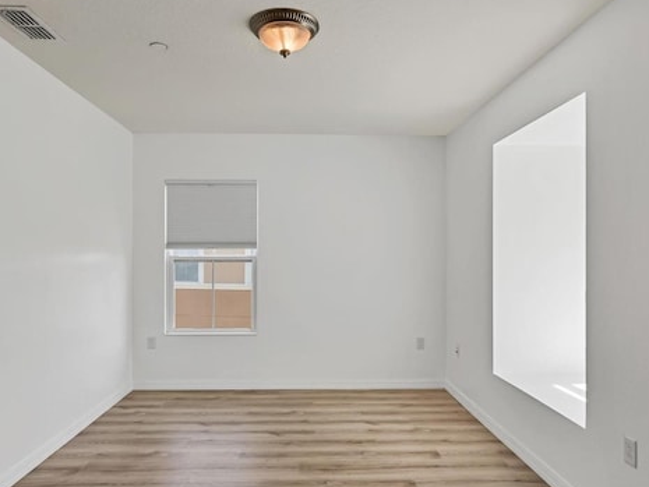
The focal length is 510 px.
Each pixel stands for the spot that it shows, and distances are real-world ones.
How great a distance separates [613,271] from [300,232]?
3.14 metres

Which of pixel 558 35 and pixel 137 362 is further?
pixel 137 362

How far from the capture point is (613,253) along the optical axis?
2435 mm

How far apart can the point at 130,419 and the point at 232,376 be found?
118 centimetres

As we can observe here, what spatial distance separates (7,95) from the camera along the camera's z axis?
9.39 feet

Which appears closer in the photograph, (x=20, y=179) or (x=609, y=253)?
(x=609, y=253)

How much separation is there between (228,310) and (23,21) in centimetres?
320

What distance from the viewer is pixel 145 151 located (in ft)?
16.5

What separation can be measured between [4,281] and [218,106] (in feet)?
6.82

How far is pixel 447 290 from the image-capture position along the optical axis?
514 centimetres

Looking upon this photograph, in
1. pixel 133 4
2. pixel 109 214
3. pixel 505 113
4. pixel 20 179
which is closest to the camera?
pixel 133 4

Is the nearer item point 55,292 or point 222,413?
point 55,292

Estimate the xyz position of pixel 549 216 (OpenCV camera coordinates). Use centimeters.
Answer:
(185, -22, 424)

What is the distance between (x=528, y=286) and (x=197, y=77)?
2.92 metres

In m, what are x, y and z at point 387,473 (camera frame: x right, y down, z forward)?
(0.38, 1.40, 3.07)

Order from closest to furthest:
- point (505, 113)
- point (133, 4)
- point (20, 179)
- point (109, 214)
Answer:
point (133, 4), point (20, 179), point (505, 113), point (109, 214)

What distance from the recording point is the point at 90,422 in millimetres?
3971

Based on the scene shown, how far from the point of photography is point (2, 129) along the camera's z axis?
9.20 feet

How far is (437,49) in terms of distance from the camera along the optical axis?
3.01 meters

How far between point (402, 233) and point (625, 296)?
2.93 metres

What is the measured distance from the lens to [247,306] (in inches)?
206

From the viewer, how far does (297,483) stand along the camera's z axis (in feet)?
9.60

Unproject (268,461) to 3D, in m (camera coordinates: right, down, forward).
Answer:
(-0.36, 1.41, 3.25)
